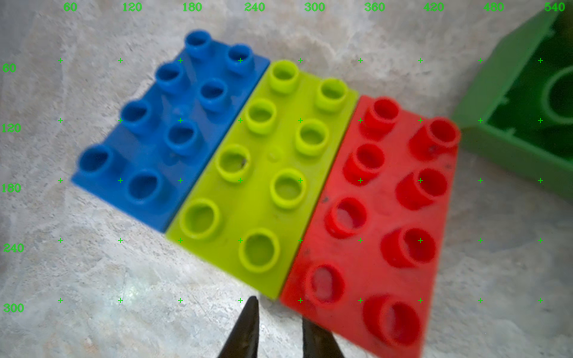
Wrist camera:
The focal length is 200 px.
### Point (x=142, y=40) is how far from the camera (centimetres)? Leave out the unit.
10.7

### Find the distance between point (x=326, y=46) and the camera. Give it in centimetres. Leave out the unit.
8.7

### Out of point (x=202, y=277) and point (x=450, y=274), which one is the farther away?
point (x=202, y=277)

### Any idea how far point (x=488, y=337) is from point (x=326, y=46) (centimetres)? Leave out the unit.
13.5

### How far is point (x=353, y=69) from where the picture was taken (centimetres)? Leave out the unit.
8.6

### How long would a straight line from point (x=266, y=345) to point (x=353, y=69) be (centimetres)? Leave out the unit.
13.5

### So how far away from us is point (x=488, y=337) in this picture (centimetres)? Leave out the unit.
8.5

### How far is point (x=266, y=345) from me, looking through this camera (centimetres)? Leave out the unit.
10.9

